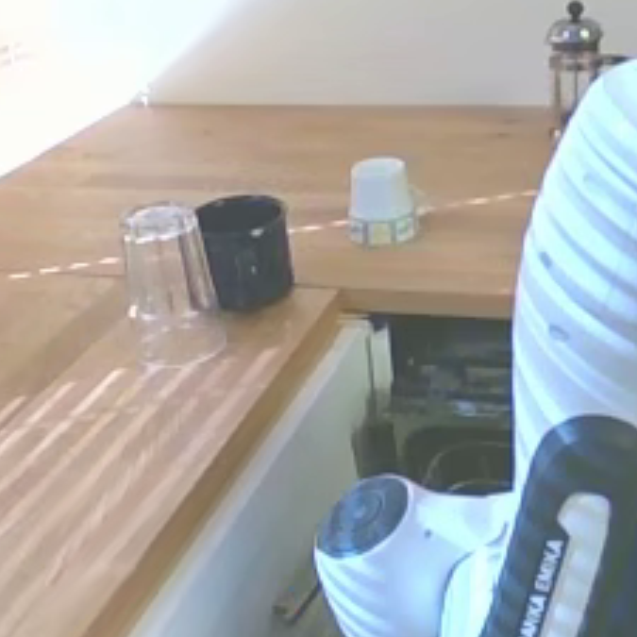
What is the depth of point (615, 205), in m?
0.56
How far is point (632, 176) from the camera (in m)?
0.56
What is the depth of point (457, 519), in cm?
72.0
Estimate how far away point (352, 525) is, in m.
0.72
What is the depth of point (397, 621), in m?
0.72
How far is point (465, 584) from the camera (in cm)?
70.2
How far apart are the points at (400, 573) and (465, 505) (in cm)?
6.1
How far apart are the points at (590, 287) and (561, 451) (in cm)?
8.8
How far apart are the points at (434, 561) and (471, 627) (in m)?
0.06
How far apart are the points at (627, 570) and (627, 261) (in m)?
0.17
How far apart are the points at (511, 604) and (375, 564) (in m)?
0.10
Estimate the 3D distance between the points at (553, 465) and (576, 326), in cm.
7.5
